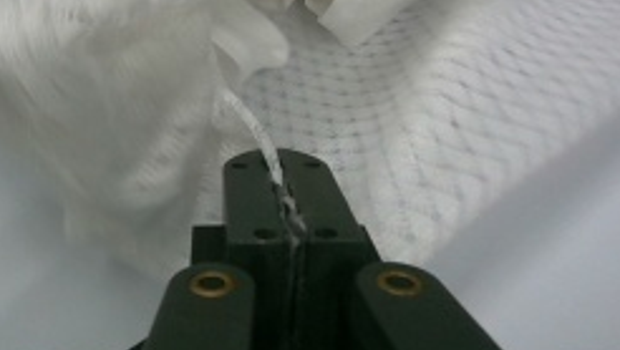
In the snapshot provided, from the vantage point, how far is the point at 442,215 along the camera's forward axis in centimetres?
11.5

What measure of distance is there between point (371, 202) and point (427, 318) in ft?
0.169

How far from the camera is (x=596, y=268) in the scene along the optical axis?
0.548 ft

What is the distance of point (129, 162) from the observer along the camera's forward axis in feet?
0.355

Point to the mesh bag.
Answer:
(6,8)

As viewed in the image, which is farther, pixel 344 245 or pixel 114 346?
pixel 114 346

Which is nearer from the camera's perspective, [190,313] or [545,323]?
[190,313]

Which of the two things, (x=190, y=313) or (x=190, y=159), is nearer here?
(x=190, y=313)

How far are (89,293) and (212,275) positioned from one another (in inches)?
3.47

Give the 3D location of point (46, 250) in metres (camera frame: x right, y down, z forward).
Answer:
(-0.075, 0.022, 0.147)

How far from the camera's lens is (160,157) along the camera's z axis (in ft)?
0.359

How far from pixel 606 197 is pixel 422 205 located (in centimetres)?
9.1

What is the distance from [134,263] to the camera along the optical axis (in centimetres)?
14.1

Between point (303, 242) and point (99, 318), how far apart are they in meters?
0.088

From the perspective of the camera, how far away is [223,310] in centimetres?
6.4

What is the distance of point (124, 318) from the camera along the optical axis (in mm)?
140

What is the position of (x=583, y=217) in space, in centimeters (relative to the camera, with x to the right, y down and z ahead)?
(7.9, 1.2, 17.4)

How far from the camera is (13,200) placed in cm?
15.1
